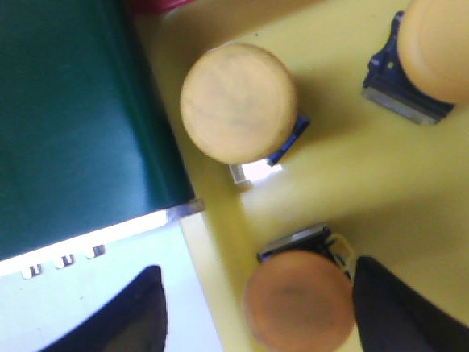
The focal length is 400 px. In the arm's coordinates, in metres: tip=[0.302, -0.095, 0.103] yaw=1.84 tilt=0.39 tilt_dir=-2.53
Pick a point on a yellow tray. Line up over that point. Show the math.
Yellow tray: pixel (420, 197)
Spot straight below the gripper: (271, 279)
Error right in the picture ≈ 0.066 m
Error up in the picture ≈ 0.024 m
Picture right, in the arm's axes = (cos(yaw), sin(yaw)) = (cos(1.84), sin(1.84)) = (-0.266, 0.964)
Picture up, in the arm's axes = (-sin(yaw), cos(yaw)) = (-0.964, -0.266)
Move = error right · picture right + error up · picture up = 0.066 · (-0.266, 0.964) + 0.024 · (-0.964, -0.266) = (-0.041, 0.057) m
Goal = tip + move = (0.302, -0.095) + (-0.041, 0.057) = (0.261, -0.038) m
Distance to move = √((-0.041)² + 0.057²) = 0.070 m
Lined up already (within 0.02 m)? 0.070 ≥ 0.02, so no
